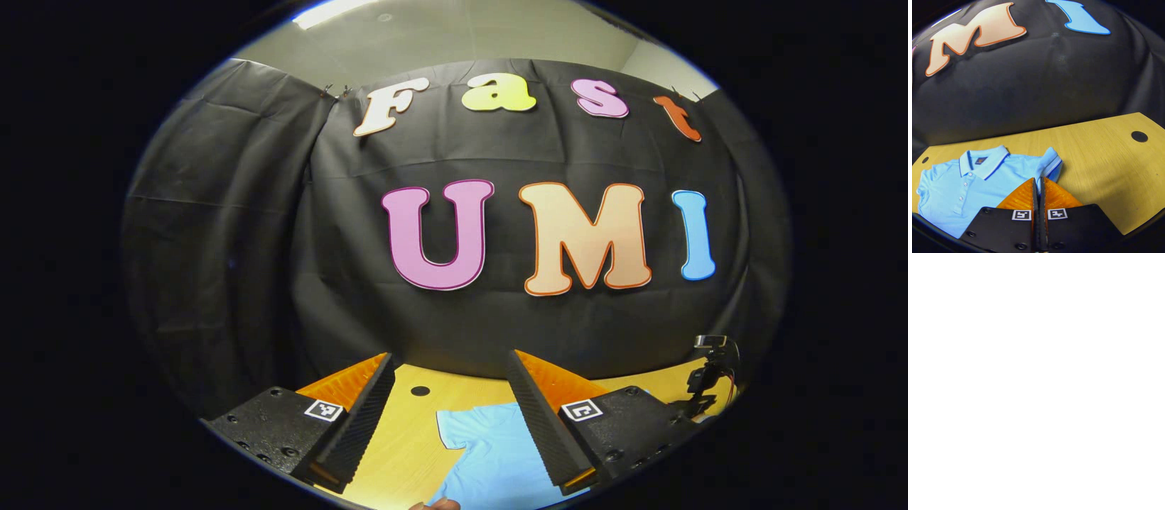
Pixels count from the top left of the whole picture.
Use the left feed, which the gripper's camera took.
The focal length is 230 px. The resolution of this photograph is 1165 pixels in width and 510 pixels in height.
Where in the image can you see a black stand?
[709,375]

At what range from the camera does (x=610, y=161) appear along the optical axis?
431 mm

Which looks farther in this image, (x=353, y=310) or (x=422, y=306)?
(x=353, y=310)

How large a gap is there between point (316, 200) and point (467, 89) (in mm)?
665

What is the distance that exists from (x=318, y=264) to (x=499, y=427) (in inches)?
28.81

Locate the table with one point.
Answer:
[397, 439]

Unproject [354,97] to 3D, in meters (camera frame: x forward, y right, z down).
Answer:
(0.715, -0.452, -0.818)

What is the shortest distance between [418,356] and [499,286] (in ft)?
1.152

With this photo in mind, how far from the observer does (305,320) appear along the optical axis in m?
0.632

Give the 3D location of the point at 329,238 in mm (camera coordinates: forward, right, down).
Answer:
(644, -394, -60)

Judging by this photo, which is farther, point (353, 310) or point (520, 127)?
point (353, 310)

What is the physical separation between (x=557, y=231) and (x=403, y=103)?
0.719m

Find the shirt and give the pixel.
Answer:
[496, 453]

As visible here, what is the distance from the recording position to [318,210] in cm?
65.0

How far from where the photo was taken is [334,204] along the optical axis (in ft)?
2.071

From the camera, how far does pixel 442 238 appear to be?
1.794ft

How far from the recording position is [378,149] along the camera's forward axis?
0.620 meters

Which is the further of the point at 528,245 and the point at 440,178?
the point at 440,178

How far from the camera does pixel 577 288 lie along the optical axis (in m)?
0.449

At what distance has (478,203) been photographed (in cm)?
49.7
